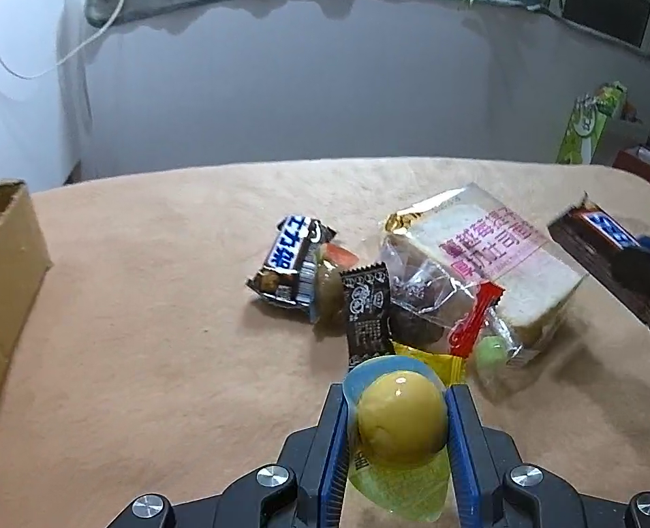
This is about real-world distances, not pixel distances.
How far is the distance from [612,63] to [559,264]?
956 mm

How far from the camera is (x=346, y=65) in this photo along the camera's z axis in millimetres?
727

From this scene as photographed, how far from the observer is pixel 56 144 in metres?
0.601

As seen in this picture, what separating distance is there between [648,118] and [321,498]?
1338 millimetres

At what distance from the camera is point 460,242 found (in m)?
0.236

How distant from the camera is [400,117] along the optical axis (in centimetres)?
81.0

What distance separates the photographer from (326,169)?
37.8 cm

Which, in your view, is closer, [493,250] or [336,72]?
[493,250]

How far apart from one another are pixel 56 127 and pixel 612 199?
839 millimetres

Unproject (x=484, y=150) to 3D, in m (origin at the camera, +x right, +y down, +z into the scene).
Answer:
(0.363, -0.271, 0.902)

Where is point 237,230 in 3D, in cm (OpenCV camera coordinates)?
(-6.3, -2.4, 29.6)

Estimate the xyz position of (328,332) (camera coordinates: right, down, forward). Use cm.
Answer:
(0.1, 3.6, 22.2)

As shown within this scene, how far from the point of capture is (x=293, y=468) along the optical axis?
83 mm

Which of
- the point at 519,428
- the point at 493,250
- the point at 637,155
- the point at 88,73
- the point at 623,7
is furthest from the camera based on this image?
the point at 623,7

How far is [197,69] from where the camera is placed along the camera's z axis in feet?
2.223

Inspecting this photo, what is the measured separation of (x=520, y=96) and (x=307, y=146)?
1.638ft

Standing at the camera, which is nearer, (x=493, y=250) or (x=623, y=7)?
(x=493, y=250)

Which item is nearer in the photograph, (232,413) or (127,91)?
(232,413)

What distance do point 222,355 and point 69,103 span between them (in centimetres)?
68.4

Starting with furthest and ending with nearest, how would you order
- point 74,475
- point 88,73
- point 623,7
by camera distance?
point 623,7 → point 88,73 → point 74,475

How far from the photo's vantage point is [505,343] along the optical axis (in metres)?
0.181

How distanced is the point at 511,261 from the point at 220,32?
660mm

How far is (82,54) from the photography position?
59.4cm
